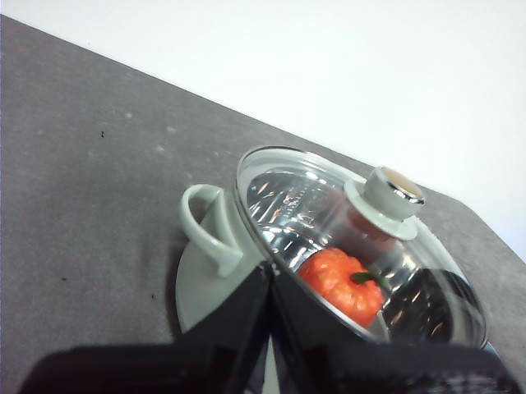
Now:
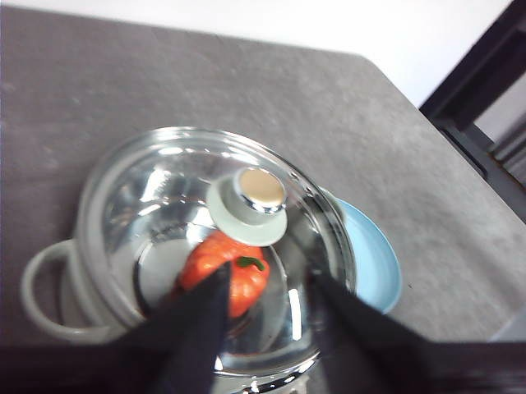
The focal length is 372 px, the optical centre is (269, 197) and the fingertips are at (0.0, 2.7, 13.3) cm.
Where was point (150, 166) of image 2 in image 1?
[290, 179]
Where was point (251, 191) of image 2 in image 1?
[393, 182]
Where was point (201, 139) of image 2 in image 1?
[333, 171]
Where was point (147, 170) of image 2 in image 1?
[285, 182]
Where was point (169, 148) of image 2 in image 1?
[307, 170]
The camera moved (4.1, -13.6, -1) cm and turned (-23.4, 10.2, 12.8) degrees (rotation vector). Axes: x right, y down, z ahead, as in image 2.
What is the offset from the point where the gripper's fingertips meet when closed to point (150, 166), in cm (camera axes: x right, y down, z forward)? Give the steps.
Same point in image 1: (290, 179)
Lens distortion: small
Without the rotation = (290, 179) rotated by (23.4, -10.2, -12.8) degrees = (198, 17)
Disparity in y = 17 - 166 = -149 px
Pixels from centre = 17 - 197 = -180 px
Depth = (focal length * move down - pixels from centre * move ahead) / disparity = (372 * (-13.6) - (-180) * (-1)) / (-149) = (-5059.2 - 180) / (-149) = -5239.2 / (-149) = 35.2 cm
Right of the camera ≈ -11.1 cm
Down from the camera ≈ -3.0 cm
Offset = (right, down, depth) - fingertips = (-11.1, -3.0, 35.2) - (0.0, 2.7, 13.3) = (-11.1, -5.7, 21.9) cm
Is that point where the fingertips would close? no
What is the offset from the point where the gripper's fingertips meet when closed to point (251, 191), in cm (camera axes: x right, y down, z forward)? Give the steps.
Same point in image 1: (393, 182)
Lens distortion: small
Without the rotation = (393, 182) rotated by (23.4, -10.2, -12.8) degrees = (308, 0)
Disparity in y = 0 - 191 = -191 px
Pixels from centre = 0 - 197 = -197 px
Depth = (focal length * move down - pixels from centre * move ahead) / disparity = (372 * (-13.6) - (-197) * (-1)) / (-191) = (-5059.2 - 197) / (-191) = -5256.2 / (-191) = 27.5 cm
Right of the camera = (x - centre x) * depth / focal length = (251 - 269) * 27.5 / 372 = -1.3 cm
Down from the camera = (y - centre y) * depth / focal length = (191 - 197) * 27.5 / 372 = -0.4 cm
Offset = (right, down, depth) - fingertips = (-1.3, -0.4, 27.5) - (0.0, 2.7, 13.3) = (-1.3, -3.1, 14.2) cm
Is that point where the fingertips would close? no
